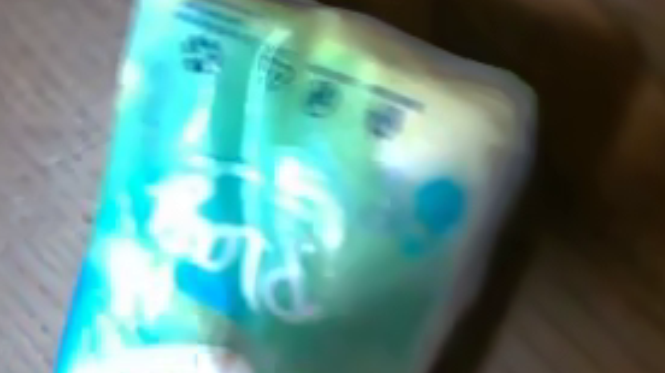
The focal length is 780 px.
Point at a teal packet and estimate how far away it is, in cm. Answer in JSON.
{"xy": [321, 145], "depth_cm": 8.6}
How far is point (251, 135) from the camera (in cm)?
8.8
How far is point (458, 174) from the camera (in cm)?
8.4
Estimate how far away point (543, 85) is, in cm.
11.0
